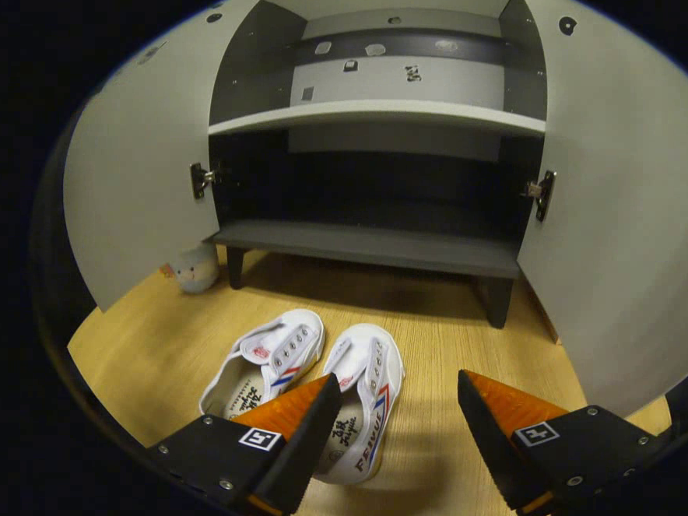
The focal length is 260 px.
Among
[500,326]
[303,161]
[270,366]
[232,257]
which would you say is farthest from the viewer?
[303,161]

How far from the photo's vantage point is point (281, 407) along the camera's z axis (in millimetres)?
103

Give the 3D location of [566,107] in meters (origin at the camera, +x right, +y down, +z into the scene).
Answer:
(0.194, -0.168, 0.117)

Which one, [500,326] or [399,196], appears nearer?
[500,326]

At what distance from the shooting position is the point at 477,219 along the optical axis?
1.319 ft

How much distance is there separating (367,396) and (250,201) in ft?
1.452

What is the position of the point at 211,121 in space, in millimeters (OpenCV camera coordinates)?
(-243, -256, 317)

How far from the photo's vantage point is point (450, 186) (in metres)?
0.494

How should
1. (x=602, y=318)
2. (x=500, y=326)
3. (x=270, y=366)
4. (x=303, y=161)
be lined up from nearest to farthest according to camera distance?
(x=602, y=318), (x=270, y=366), (x=500, y=326), (x=303, y=161)

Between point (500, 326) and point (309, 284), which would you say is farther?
point (309, 284)

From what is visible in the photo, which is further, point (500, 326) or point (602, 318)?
point (500, 326)

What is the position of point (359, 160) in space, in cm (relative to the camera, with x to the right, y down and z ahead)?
(2.8, -25.2, 53.1)

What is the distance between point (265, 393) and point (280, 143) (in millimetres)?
557

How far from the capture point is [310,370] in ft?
0.935

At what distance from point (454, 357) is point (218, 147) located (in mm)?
514

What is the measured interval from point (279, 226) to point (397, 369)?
0.962 feet

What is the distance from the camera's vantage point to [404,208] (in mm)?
467

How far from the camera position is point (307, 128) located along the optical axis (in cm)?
52.3

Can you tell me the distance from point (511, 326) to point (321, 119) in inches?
18.22

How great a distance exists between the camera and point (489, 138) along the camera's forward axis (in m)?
0.408

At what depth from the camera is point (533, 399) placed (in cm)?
7.5

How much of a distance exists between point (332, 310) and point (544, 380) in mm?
336

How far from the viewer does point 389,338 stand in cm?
27.8
